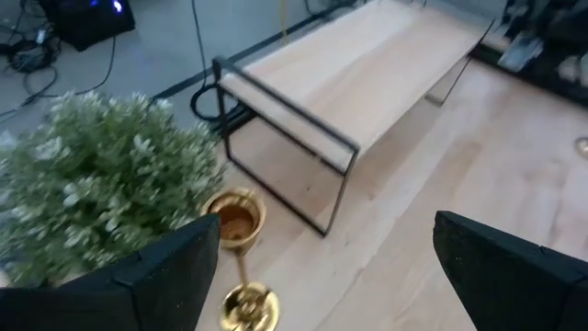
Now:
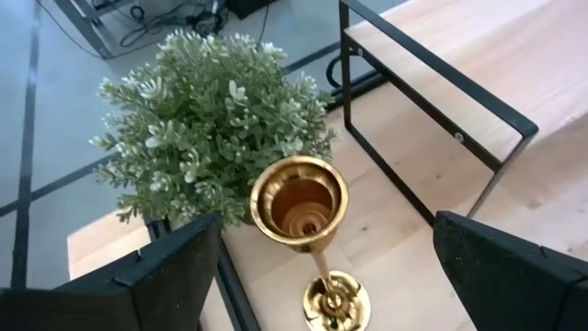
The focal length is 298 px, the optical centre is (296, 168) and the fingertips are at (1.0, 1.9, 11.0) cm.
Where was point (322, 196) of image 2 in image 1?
[244, 214]
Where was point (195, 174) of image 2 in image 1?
[117, 221]
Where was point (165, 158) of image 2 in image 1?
[74, 213]
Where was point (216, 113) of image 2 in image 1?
[123, 165]
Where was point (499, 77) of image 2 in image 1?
[335, 112]
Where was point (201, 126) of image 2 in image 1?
[112, 178]
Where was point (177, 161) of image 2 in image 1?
[88, 213]
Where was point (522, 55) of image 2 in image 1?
[347, 96]
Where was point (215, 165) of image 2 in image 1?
[128, 211]
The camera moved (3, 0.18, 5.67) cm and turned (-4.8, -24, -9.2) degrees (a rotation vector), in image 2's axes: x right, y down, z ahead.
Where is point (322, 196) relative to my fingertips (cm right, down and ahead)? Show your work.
Match in image 1: (244, 214)
Lens distortion: small
Corrected for the turn = (244, 214) rotated by (4.8, 24, 9.2) degrees = (365, 190)
Shift in x = 365 - 322 = 43 px
Pixels from centre = 365 - 296 = 69 px
Depth = (focal length * move right - pixels from centre * move ahead) / shift = (298 * 3 - 69 * 5.67) / 43 = (894 - 391.23) / 43 = 502.77 / 43 = 11.7 cm
Right of the camera = (x - centre x) * depth / focal length = (322 - 296) * 11.7 / 298 = 1.0 cm
Down from the camera = (y - centre y) * depth / focal length = (196 - 168) * 11.7 / 298 = 1.1 cm
From the fingertips = (right, down, depth) - fingertips = (1.0, 1.1, 11.7) - (1.0, 1.9, 11.0) = (0.0, -0.8, 0.7) cm
Between the fingers? maybe
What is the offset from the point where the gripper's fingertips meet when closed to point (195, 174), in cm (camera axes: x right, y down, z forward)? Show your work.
Match in image 1: (117, 221)
Lens distortion: small
Corrected for the turn = (117, 221) rotated by (4.8, 24, 9.2) degrees = (257, 174)
Shift in x = 257 - 195 = 62 px
Pixels from centre = 257 - 296 = -39 px
Depth = (focal length * move right - pixels from centre * move ahead) / shift = (298 * 3 - (-39) * 5.67) / 62 = (894 - (-221.13)) / 62 = 1115.13 / 62 = 18.0 cm
Right of the camera = (x - centre x) * depth / focal length = (195 - 296) * 18.0 / 298 = -6.1 cm
Down from the camera = (y - centre y) * depth / focal length = (174 - 168) * 18.0 / 298 = 0.4 cm
From the fingertips = (right, down, depth) - fingertips = (-6.1, 0.4, 18.0) - (1.0, 1.9, 11.0) = (-7.1, -1.5, 7.0) cm
Between the fingers? no
